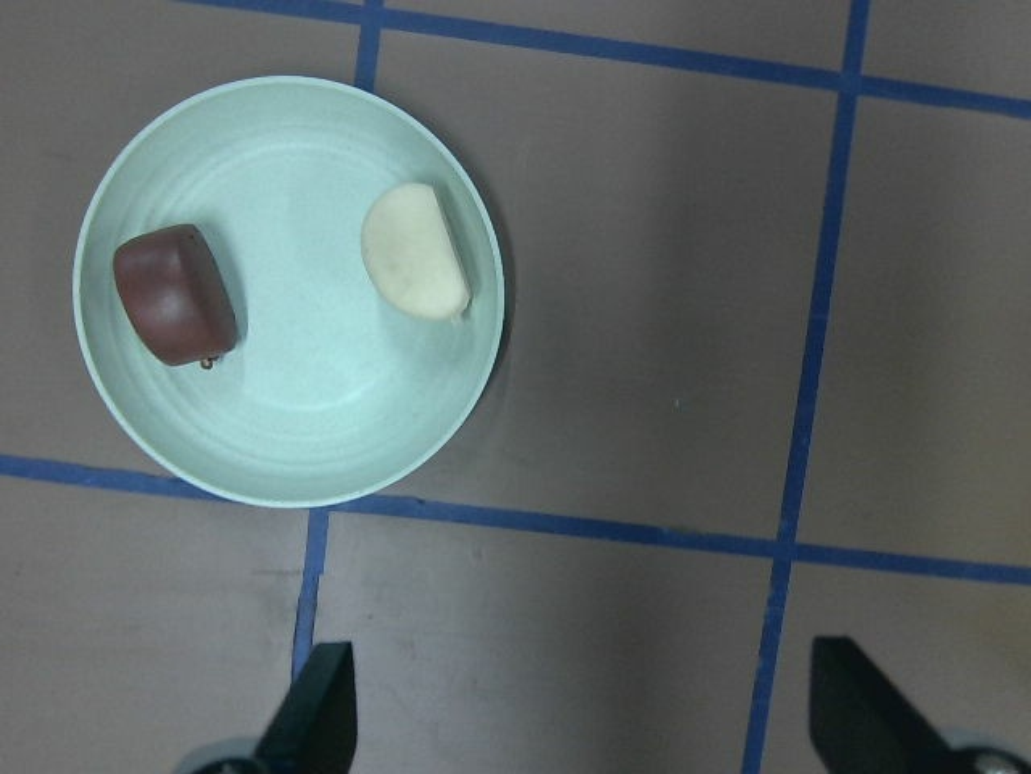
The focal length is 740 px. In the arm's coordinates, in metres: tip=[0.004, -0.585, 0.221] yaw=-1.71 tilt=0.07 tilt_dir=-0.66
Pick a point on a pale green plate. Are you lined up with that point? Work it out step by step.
Pale green plate: pixel (339, 394)
Where the gripper would land: (530, 481)
Offset right in the picture: about -0.095 m
Offset up in the picture: about 0.046 m
Picture right, in the arm's axes = (cos(yaw), sin(yaw)) = (cos(-1.71), sin(-1.71)) = (-0.139, -0.990)
Picture up, in the arm's axes = (-sin(yaw), cos(yaw)) = (0.990, -0.139)
Move = offset right * picture right + offset up * picture up = -0.095 * (-0.139, -0.990) + 0.046 * (0.990, -0.139) = (0.059, 0.088) m
Goal = tip + move = (0.004, -0.585) + (0.059, 0.088) = (0.063, -0.497) m
Distance to move = sqrt(0.059^2 + 0.088^2) = 0.106 m
Lined up (within 0.02 m)? 0.106 >= 0.02, so no
